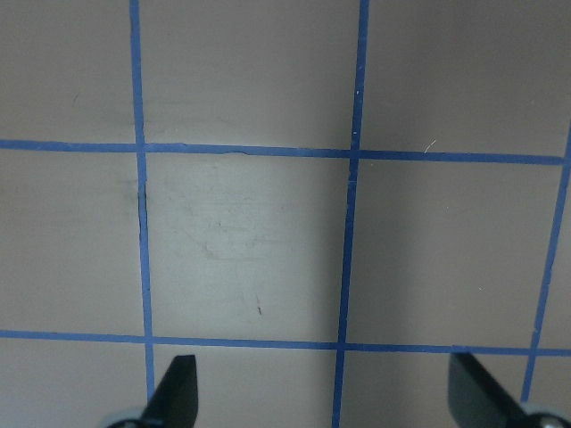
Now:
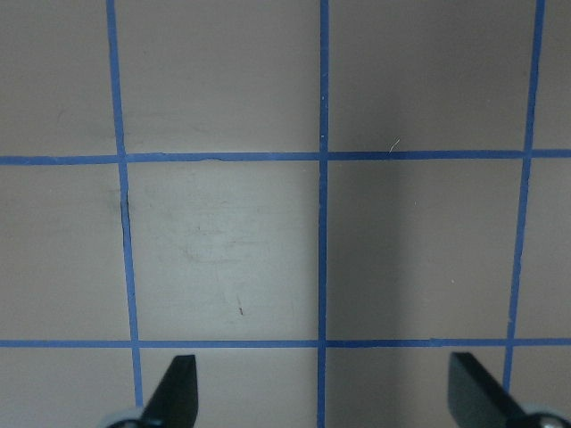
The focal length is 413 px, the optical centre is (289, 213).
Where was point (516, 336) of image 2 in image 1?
[540, 346]
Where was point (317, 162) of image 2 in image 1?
[347, 160]
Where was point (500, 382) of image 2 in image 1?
[520, 390]
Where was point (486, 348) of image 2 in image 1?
[508, 356]
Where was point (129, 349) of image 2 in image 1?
[143, 345]
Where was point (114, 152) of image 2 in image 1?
[133, 141]
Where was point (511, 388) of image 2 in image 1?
[530, 395]
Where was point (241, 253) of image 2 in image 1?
[262, 252]
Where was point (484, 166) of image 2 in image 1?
[521, 171]
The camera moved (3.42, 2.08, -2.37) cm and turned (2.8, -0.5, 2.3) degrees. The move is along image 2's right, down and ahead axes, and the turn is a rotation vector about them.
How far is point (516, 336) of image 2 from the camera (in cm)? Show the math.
Match in image 1: (540, 346)
Lens distortion: small
With the camera's turn undone = (540, 346) rotated by (-2.8, 0.5, -2.3) degrees = (555, 359)
Disparity in x = 555 - 516 = 39 px
Pixels from centre = 555 - 289 = 266 px
Depth = (focal length * move right - pixels from centre * move ahead) / disparity = (413 * 3.42 - 266 * (-2.37)) / 39 = (1412.46 - (-630.42)) / 39 = 2042.88 / 39 = 52.4 cm
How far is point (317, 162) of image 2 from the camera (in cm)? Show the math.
Match in image 1: (347, 160)
Lens distortion: small
With the camera's turn undone = (347, 160) rotated by (-2.8, 0.5, -2.3) degrees = (349, 178)
Disparity in x = 349 - 317 = 32 px
Pixels from centre = 349 - 289 = 60 px
Depth = (focal length * move right - pixels from centre * move ahead) / disparity = (413 * 3.42 - 60 * (-2.37)) / 32 = (1412.46 - (-142.2)) / 32 = 1554.66 / 32 = 48.6 cm
